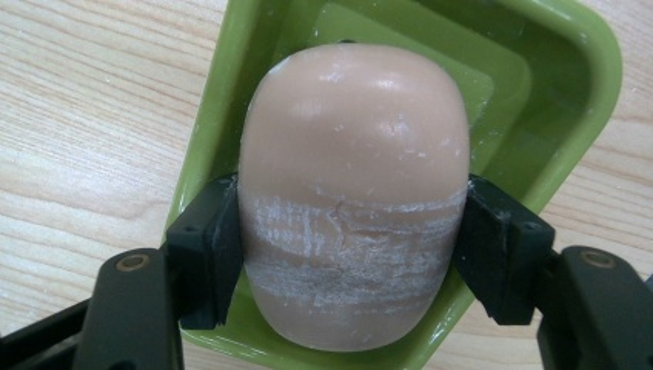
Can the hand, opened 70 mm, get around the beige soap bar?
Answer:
Yes.
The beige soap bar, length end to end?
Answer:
74 mm.
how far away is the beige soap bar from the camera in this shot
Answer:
68 mm.
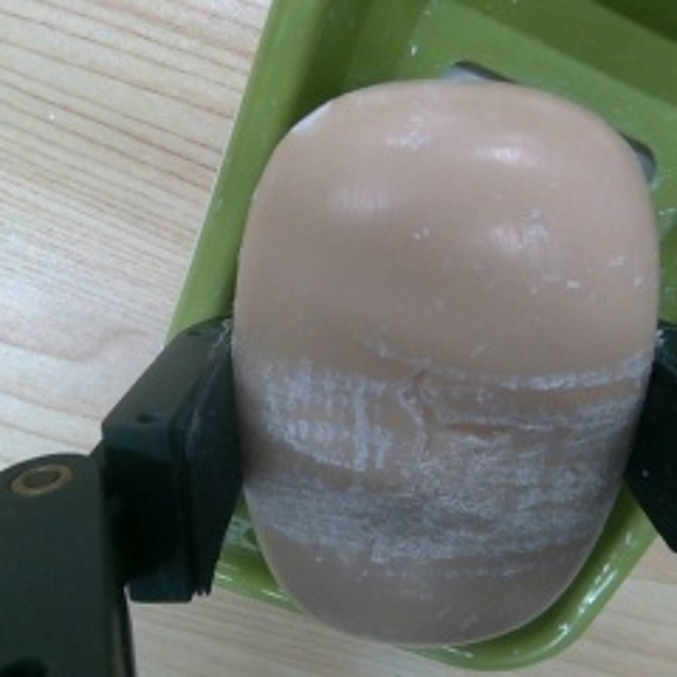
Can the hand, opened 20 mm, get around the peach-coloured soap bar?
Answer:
No.
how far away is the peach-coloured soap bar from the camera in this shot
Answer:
66 mm.
